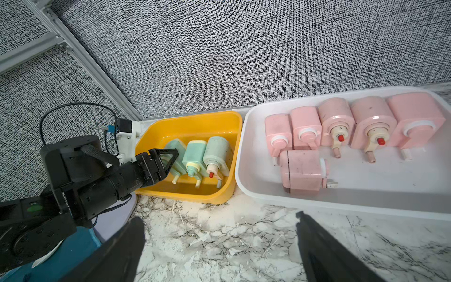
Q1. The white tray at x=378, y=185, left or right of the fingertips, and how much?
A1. right: 28.9 cm

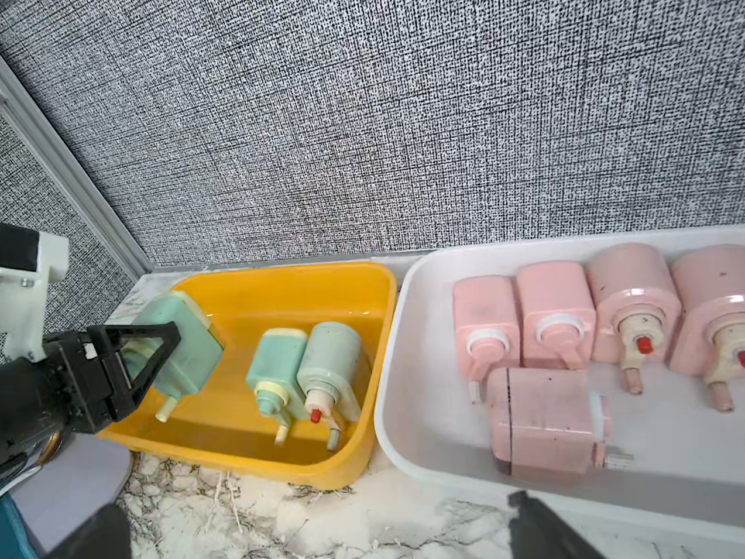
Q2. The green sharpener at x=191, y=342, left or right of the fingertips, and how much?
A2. left: 11.7 cm

